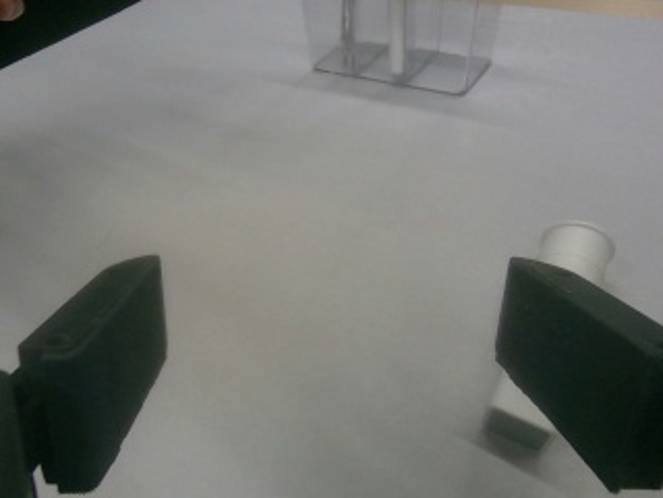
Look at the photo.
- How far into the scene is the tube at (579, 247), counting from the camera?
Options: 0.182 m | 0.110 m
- 0.182 m
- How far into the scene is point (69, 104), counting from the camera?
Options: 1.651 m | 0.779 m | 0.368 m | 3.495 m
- 0.368 m
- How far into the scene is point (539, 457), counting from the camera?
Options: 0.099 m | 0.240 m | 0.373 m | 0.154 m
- 0.154 m
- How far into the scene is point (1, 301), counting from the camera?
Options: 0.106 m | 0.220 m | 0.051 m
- 0.220 m
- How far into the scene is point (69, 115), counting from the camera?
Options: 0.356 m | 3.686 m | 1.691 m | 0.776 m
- 0.356 m
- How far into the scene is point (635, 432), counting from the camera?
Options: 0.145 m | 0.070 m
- 0.070 m
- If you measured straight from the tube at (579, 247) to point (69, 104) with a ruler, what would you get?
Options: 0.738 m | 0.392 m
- 0.392 m
